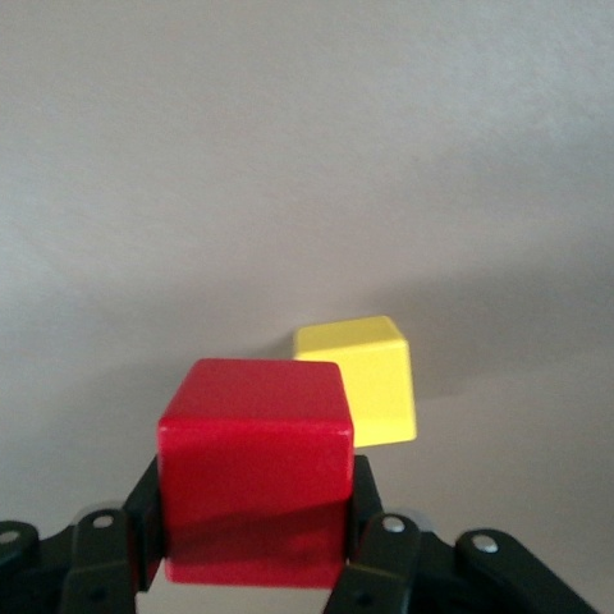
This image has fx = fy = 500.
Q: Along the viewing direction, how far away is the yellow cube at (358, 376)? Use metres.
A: 0.225
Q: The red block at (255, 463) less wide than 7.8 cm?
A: yes
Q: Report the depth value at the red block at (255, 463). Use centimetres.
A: 12.6
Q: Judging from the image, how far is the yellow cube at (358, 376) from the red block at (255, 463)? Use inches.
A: 4.2
